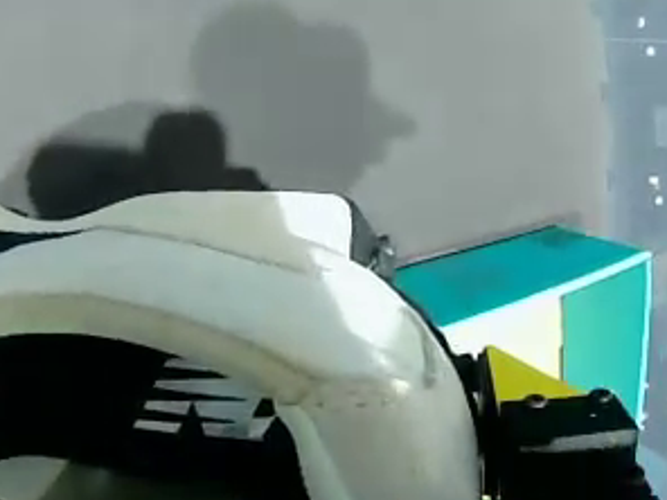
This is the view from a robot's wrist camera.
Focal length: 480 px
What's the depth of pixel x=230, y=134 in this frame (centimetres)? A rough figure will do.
approx. 40 cm
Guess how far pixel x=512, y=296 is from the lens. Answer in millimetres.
approx. 342 mm
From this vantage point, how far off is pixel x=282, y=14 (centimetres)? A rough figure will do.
approx. 38 cm
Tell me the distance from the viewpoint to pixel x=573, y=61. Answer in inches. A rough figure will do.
approx. 17 in
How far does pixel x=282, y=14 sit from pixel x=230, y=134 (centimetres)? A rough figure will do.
approx. 11 cm
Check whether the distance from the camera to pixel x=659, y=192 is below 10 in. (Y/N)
N
